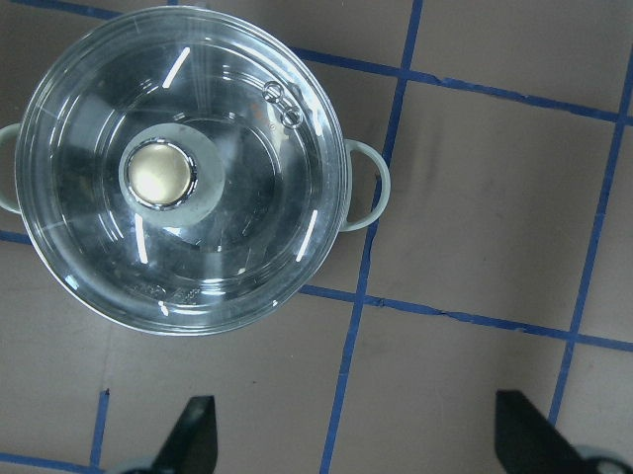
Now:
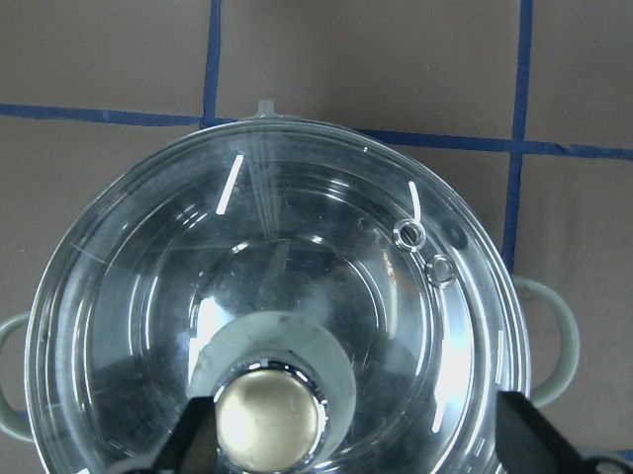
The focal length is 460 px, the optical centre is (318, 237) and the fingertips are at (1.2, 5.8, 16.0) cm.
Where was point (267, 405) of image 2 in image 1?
[161, 162]
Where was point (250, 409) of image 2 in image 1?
[150, 163]
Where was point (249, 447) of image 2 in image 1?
[146, 185]
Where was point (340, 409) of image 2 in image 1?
[213, 190]
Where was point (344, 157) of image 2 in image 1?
[241, 39]
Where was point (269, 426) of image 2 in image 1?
[160, 174]
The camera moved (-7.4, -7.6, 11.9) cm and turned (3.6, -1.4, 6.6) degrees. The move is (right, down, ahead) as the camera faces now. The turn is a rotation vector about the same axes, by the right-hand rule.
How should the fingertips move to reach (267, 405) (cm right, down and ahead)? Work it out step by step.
Match in image 1: (161, 162)
Lens distortion: small
Corrected for the turn = (161, 162) rotated by (-3.6, 1.4, -6.6) degrees = (169, 209)
Shift in y = 209 - 405 = -196 px
Pixels from centre = 209 - 237 = -28 px
Depth = (focal length × move down - pixels from centre × move ahead) / shift = (460 × (-7.6) - (-28) × 11.9) / (-196) = (-3496 - (-333.2)) / (-196) = -3162.8 / (-196) = 16.1 cm
Right of the camera = (x - centre x) × depth / focal length = (267 - 318) × 16.1 / 460 = -1.8 cm
Down from the camera = (y - centre y) × depth / focal length = (405 - 237) × 16.1 / 460 = 5.9 cm
From the fingertips = (right, down, depth) - fingertips = (-1.8, 5.9, 16.1) - (1.2, 5.8, 16.0) = (-3.0, 0.1, 0.1) cm
Is that point where the fingertips would close? maybe
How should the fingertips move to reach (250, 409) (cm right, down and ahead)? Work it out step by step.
Match in image 1: (150, 163)
Lens distortion: small
Corrected for the turn = (150, 163) rotated by (-3.6, 1.4, -6.6) degrees = (158, 212)
Shift in y = 212 - 409 = -197 px
Pixels from centre = 212 - 237 = -25 px
Depth = (focal length × move down - pixels from centre × move ahead) / shift = (460 × (-7.6) - (-25) × 11.9) / (-197) = (-3496 - (-297.5)) / (-197) = -3198.5 / (-197) = 16.2 cm
Right of the camera = (x - centre x) × depth / focal length = (250 - 318) × 16.2 / 460 = -2.4 cm
Down from the camera = (y - centre y) × depth / focal length = (409 - 237) × 16.2 / 460 = 6.1 cm
From the fingertips = (right, down, depth) - fingertips = (-2.4, 6.1, 16.2) - (1.2, 5.8, 16.0) = (-3.6, 0.3, 0.2) cm
Is that point where the fingertips would close? maybe
